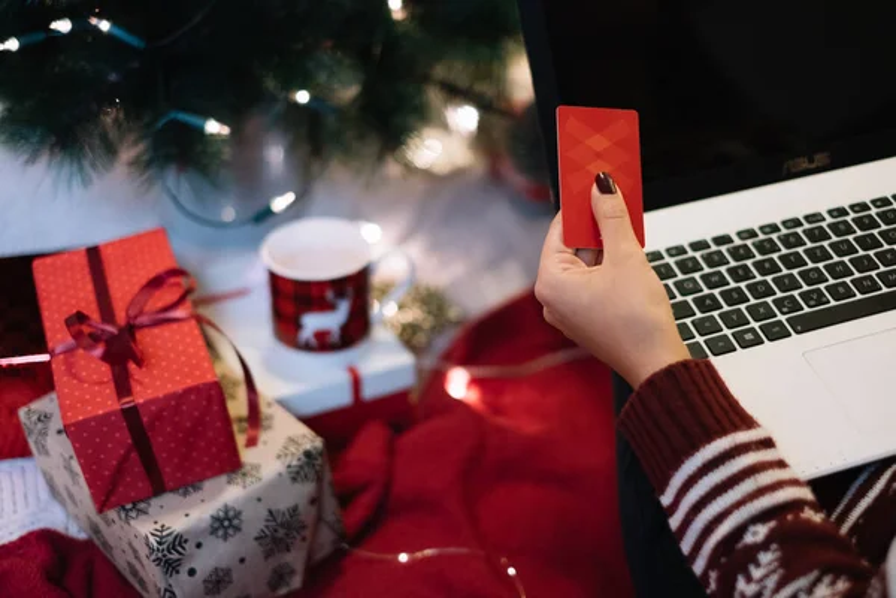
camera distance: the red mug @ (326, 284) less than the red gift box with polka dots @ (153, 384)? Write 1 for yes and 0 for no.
0

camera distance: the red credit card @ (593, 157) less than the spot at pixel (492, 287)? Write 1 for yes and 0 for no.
1

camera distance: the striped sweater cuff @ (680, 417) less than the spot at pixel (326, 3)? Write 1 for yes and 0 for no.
1

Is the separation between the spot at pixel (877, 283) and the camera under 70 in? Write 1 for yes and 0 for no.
1

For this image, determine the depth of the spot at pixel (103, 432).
901 mm

